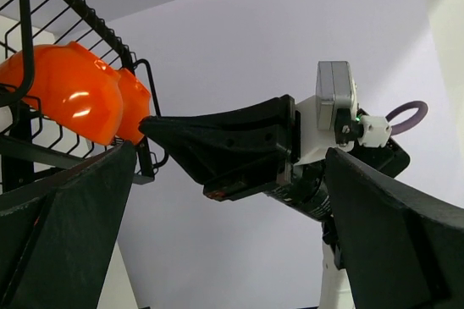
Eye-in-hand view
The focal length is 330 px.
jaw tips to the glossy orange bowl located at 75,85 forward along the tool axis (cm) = 13
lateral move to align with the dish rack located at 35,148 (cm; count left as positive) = 14
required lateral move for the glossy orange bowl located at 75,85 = left
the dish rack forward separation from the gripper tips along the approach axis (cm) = 4
